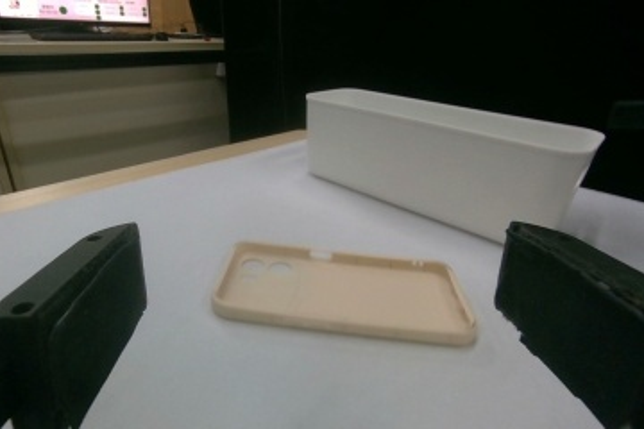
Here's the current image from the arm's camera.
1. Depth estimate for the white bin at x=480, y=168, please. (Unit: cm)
about 32.8 cm
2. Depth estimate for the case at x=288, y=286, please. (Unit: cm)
about 28.1 cm
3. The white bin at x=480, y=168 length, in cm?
about 25.6 cm
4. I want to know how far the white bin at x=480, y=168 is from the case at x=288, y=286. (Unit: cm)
about 19.3 cm
